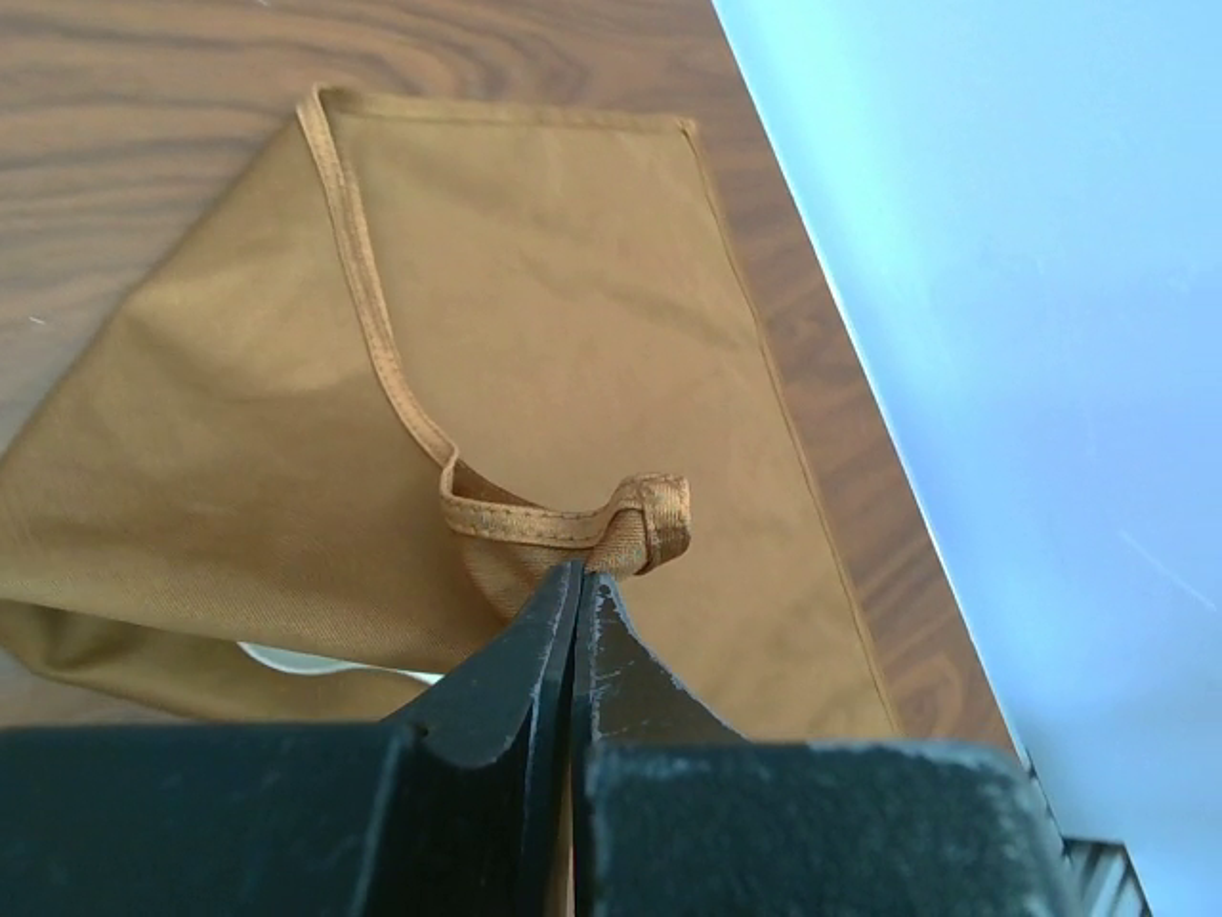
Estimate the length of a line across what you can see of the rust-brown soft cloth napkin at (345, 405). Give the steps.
Real span ≈ 30.3 cm
Edge pixels: (52, 396), (787, 421)
Span in the image = sqrt((787 - 52)^2 + (421 - 396)^2) = 735 px
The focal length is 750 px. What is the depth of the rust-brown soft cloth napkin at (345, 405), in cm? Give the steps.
Distance = focal length * real span / span in the image = 750 * 30.3 / 735 = 30.9 cm
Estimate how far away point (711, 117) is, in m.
0.411
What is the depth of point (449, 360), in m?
0.278
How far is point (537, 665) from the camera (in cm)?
9.4
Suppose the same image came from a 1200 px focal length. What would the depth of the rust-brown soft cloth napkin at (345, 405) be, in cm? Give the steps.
Distance = focal length * real span / span in the image = 1200 * 30.3 / 735 = 49.5 cm
